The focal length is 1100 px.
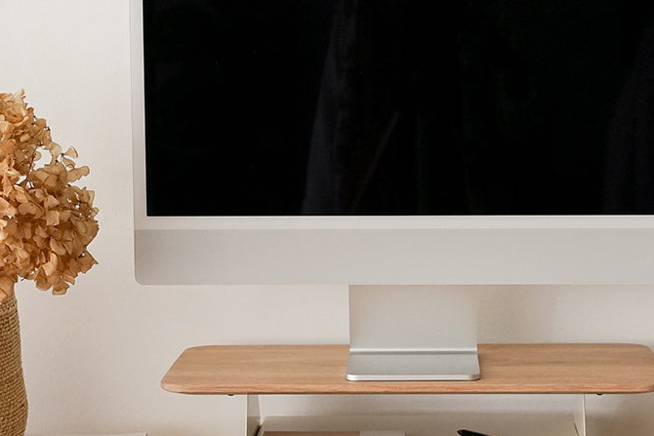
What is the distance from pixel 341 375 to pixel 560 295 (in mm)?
381

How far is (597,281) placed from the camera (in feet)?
4.83

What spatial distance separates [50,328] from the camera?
5.56 ft

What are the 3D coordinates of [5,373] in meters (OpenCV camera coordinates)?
(-0.44, 0.21, 1.52)

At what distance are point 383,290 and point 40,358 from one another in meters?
0.55

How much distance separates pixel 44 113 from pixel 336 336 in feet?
1.80

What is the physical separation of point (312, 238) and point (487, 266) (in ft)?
0.79

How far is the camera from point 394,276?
4.88ft

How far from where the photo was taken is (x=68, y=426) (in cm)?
171

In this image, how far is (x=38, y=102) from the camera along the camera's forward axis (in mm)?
1667

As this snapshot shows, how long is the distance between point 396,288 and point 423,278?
0.07m

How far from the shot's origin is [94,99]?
65.3 inches

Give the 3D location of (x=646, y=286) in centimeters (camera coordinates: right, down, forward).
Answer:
(48, 10, 162)

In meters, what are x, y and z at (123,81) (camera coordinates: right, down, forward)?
(-0.30, -0.20, 1.65)

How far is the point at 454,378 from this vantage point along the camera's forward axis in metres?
1.44

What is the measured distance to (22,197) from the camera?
4.51 ft

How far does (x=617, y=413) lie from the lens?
1.64m

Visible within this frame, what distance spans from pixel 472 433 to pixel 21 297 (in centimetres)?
71
